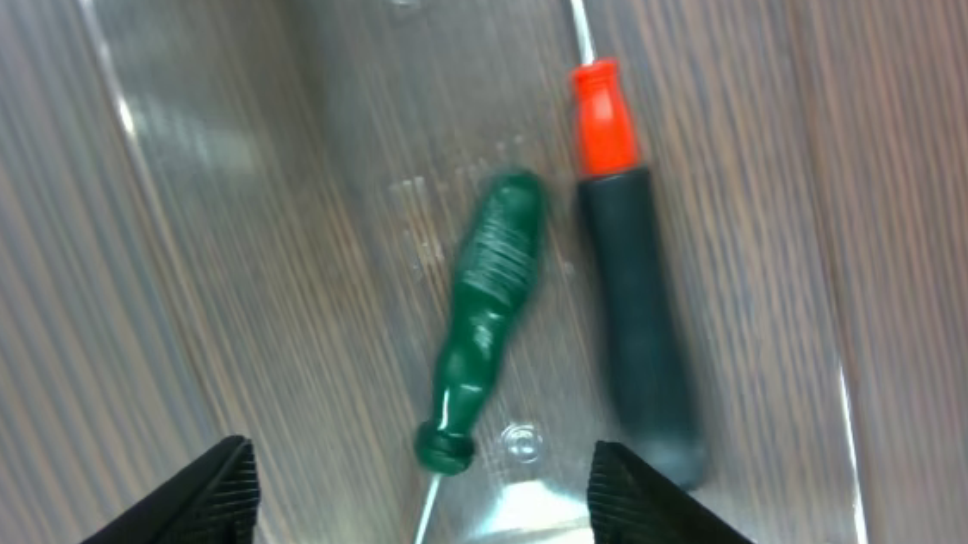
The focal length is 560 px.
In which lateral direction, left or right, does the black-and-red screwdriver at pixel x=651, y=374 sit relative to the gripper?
right
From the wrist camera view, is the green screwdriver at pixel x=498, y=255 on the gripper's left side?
no
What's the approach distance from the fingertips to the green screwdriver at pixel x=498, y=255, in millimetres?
51 millimeters
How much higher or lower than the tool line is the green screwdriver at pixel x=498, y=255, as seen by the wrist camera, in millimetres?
17 millimeters up
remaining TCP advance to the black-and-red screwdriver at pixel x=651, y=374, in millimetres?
40 millimeters
